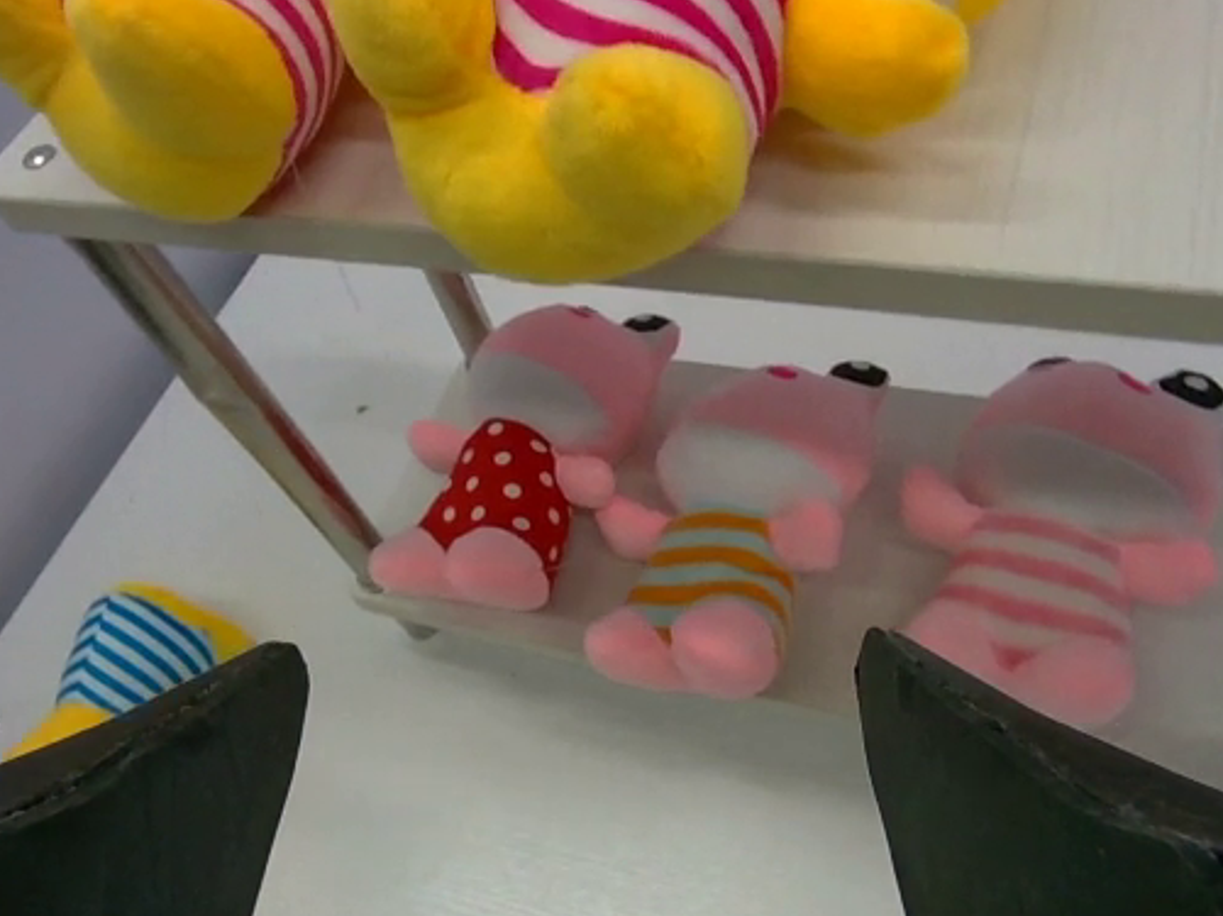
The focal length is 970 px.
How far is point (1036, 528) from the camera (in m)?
0.407
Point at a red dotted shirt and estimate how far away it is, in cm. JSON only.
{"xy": [501, 484], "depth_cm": 47.5}
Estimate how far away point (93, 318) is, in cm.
74.3
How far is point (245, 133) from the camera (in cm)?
23.7
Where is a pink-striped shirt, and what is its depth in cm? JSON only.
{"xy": [701, 1], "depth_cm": 18.6}
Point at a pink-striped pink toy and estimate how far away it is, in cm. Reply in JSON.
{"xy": [1077, 509], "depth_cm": 40.2}
